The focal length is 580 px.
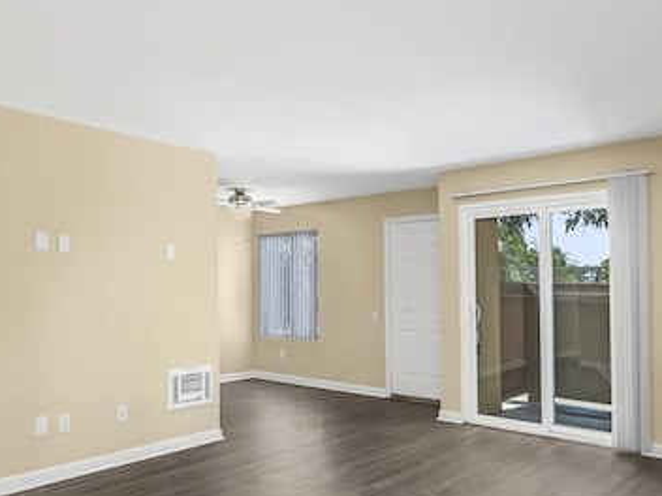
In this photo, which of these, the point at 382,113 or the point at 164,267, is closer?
the point at 382,113

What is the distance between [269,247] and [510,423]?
4622 mm

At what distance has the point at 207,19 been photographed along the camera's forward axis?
274 centimetres

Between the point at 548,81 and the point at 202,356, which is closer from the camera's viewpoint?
the point at 548,81

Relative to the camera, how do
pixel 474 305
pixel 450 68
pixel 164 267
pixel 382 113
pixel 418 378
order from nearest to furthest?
pixel 450 68, pixel 382 113, pixel 164 267, pixel 474 305, pixel 418 378

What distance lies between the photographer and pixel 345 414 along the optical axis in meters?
6.25

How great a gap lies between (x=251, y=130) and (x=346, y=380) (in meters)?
4.22

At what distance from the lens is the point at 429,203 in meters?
7.11

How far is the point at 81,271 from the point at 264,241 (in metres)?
4.67

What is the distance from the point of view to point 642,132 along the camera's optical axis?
470 cm

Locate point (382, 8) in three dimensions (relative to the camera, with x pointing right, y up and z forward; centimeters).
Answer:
(23, 106, 265)

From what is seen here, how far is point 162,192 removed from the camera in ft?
16.2

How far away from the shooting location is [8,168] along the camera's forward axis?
157 inches

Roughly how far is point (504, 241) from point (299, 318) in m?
3.55

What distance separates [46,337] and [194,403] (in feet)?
4.78

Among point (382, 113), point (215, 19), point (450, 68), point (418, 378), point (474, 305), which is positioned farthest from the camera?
point (418, 378)

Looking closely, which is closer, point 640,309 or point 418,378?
point 640,309

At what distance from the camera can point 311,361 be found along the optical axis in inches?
319

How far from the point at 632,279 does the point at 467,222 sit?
1666 millimetres

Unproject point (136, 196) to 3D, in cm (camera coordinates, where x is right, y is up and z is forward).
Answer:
(-159, 41, 473)

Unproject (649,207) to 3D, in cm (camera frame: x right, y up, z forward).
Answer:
(263, 32, 481)

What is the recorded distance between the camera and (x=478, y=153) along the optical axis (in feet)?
17.5

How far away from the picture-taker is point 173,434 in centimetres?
484
